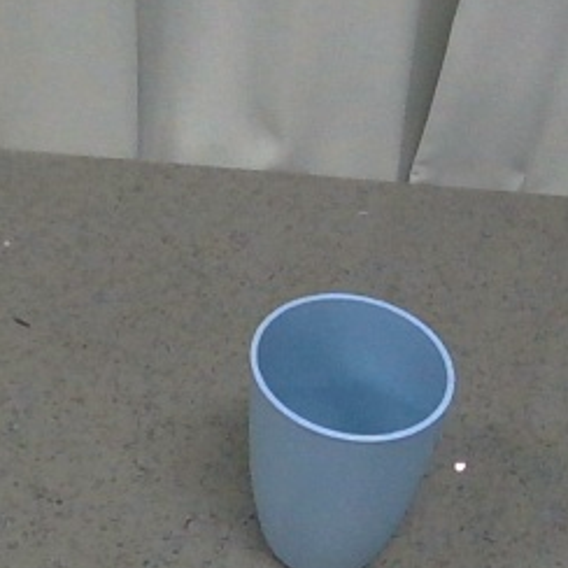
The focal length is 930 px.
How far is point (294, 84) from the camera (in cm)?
63.4
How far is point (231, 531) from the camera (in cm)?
41.6
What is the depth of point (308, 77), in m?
0.628
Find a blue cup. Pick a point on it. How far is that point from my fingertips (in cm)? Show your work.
Where the fingertips would meet: pixel (299, 405), depth ≈ 10.2 cm
Blue cup: pixel (355, 380), depth ≈ 40.9 cm
Ahead = object depth - fingertip depth = 40.9 - 10.2 = 30.7 cm
Right of the fingertips ≈ 5.2 cm
Down from the fingertips ≈ 5.4 cm
Straight-line distance = √(ahead² + right² + down²) = √(30.7² + 5.2² + 5.4²) = 31.6 cm
